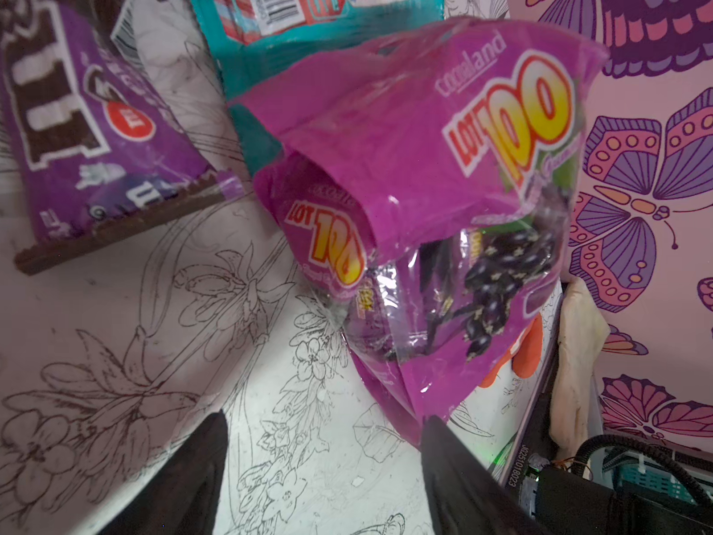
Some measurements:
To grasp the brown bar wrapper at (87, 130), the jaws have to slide left.
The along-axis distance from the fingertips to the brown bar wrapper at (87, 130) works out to 15 mm.
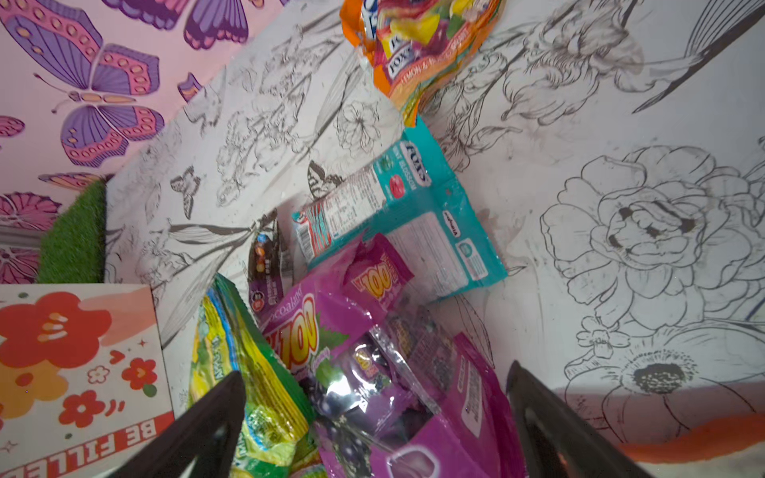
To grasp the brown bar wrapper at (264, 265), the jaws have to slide left.
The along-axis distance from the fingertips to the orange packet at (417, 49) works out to 188 mm.
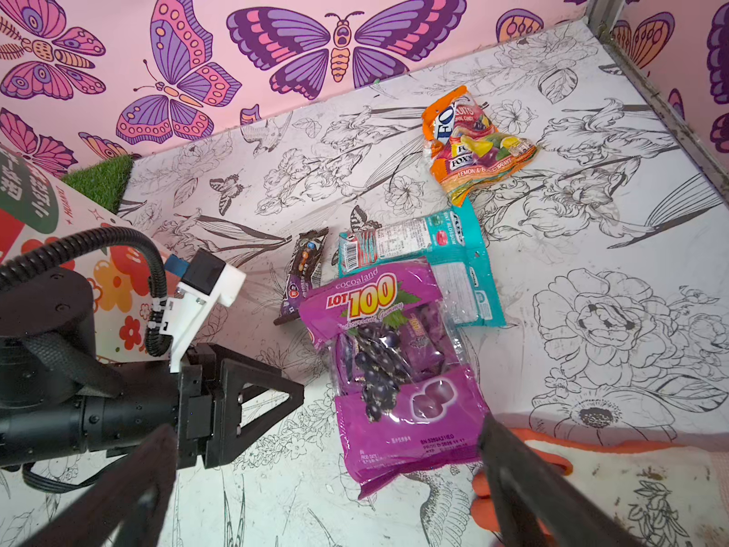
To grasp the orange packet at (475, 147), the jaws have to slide right.
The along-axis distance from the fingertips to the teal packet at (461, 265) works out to 226 mm.
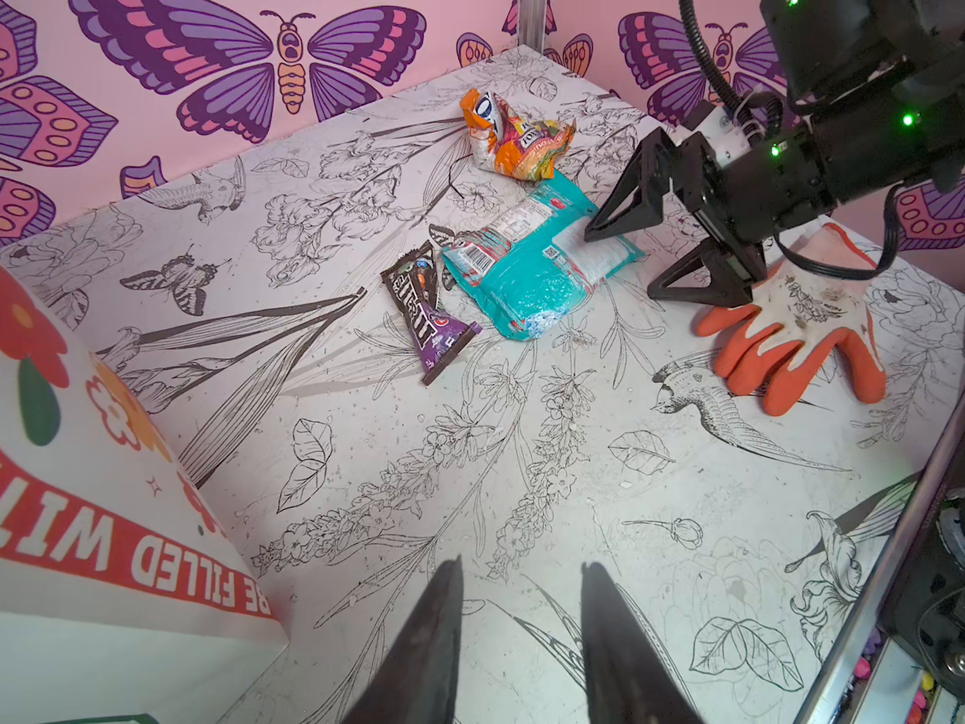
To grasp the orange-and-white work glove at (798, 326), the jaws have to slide right.
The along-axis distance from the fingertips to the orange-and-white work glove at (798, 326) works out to 267 mm.
